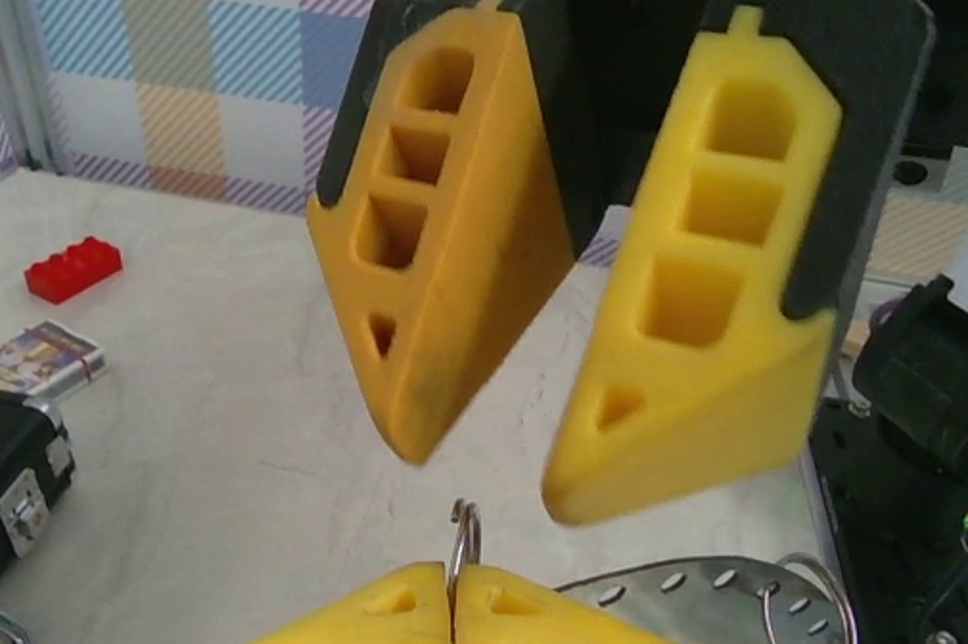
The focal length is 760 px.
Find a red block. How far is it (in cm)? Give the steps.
Position in the image: (89, 261)
Edges: (31, 291), (115, 249)
Size in pixels = sqrt((115 - 31)^2 + (291 - 249)^2) = 94 px
True size ≈ 6.8 cm
Distance = focal length * true size / size in pixels = 760 * 6.8 / 94 = 55.0 cm
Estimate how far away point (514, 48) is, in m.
0.109
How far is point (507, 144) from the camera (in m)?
0.112
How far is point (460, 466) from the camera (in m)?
0.462
